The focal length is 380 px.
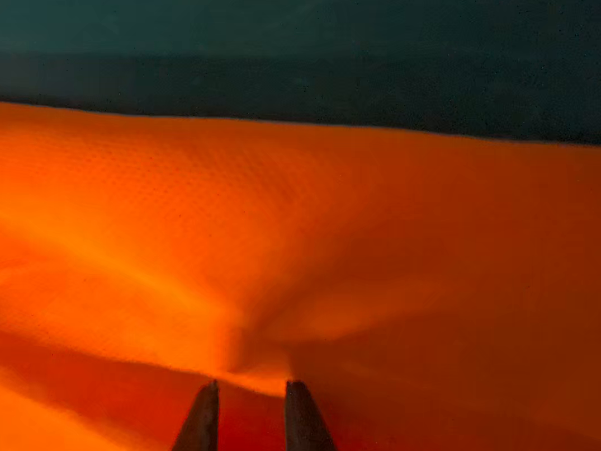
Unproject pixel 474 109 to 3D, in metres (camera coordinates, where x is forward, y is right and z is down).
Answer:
(0.076, 0.032, -0.021)

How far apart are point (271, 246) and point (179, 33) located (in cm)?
5.1

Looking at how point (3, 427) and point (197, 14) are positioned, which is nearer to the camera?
point (197, 14)

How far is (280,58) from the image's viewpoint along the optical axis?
7.9cm

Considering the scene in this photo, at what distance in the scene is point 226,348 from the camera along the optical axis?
10.2cm

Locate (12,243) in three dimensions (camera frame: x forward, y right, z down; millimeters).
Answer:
(99, -85, 5)

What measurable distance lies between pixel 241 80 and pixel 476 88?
1.85 inches

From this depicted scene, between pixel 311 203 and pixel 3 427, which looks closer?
pixel 311 203

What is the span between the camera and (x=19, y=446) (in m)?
0.135

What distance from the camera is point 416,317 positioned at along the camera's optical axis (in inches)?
3.39

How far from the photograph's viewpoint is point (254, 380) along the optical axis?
0.337ft

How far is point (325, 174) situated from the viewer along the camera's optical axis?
80 mm

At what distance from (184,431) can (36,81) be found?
91 mm

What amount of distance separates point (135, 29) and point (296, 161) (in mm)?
49

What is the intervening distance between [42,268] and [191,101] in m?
0.065

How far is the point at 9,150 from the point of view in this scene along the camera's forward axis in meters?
0.088

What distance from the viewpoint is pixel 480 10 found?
70mm

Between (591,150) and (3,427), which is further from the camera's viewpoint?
(3,427)

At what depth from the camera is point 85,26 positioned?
8.4cm

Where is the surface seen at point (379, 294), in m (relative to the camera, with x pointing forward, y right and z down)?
(0.087, 0.016, 0.013)
